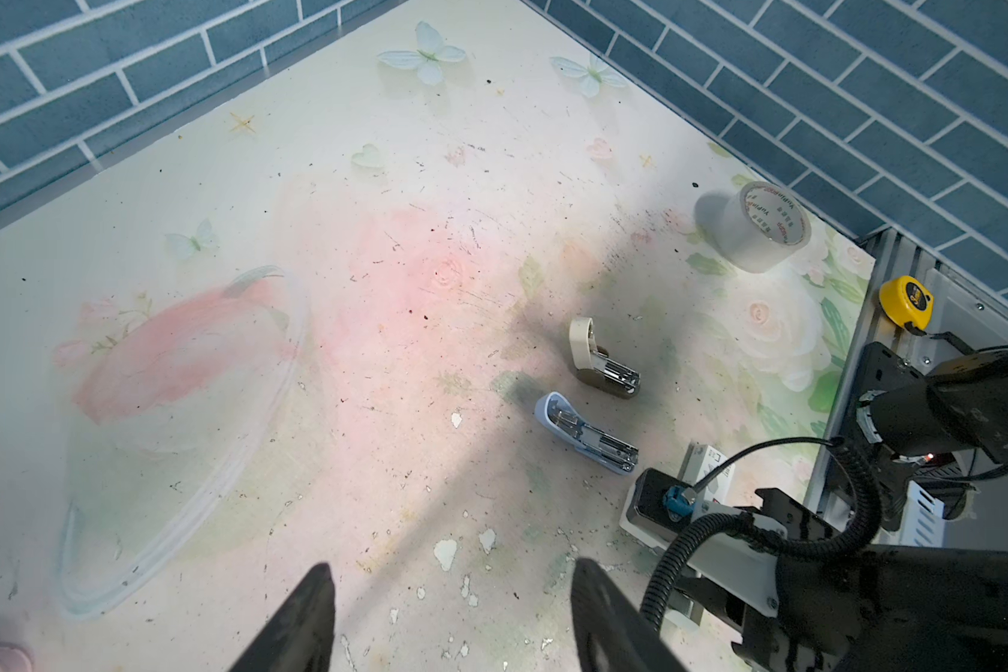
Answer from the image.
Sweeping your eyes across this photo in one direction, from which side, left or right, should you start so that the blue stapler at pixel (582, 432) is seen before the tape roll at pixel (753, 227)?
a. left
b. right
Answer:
a.
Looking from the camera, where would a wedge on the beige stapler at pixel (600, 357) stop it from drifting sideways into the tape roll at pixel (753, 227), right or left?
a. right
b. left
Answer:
a.
